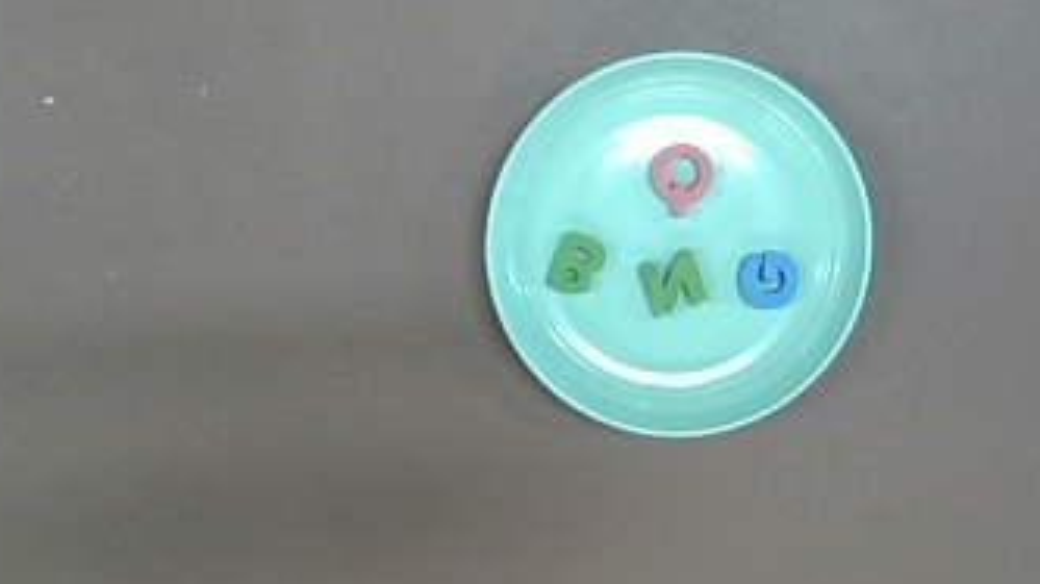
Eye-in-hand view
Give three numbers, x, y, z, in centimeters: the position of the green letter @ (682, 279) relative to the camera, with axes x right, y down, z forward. (6.4, -1.2, 63.8)
